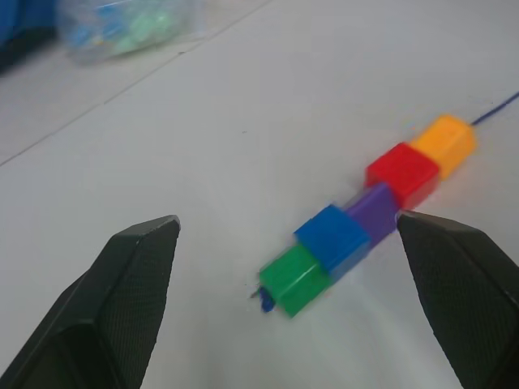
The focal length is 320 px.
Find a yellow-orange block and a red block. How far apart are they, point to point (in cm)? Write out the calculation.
Yellow-orange block: at (448, 142), depth ~ 18.9 cm
Red block: at (411, 174), depth ~ 18.0 cm
Offset in the image plane ~ 3.3 cm
Depth offset = 18.9 - 18.0 = 0.9 cm
Total distance = sqrt(offset in the image plane**2 + depth offset**2) = sqrt(3.3**2 + 0.9**2) = 3.4 cm
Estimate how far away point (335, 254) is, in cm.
16.4
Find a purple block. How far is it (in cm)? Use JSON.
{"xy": [374, 210], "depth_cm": 17.9}
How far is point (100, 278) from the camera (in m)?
0.063
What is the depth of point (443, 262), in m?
0.076
